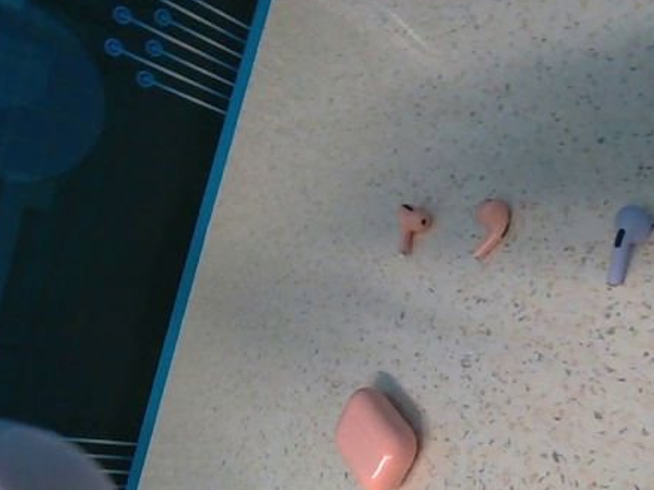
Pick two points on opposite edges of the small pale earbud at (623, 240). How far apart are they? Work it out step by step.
Actual size ≈ 2.6 cm
Edges: (609, 265), (643, 208)
Size in pixels = √((643 − 609)² + (265 − 208)²) = 66 px
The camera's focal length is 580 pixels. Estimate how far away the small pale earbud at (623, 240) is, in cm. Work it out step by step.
Distance from the camera = focal length × actual size / size in pixels = 580 × 2.6 / 66 = 22.8 cm
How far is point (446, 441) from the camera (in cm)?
29.9
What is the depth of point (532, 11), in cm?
31.9
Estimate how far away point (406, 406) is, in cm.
33.0
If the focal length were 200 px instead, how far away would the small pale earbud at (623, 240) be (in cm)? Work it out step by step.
Distance from the camera = focal length × actual size / size in pixels = 200 × 2.6 / 66 = 7.9 cm
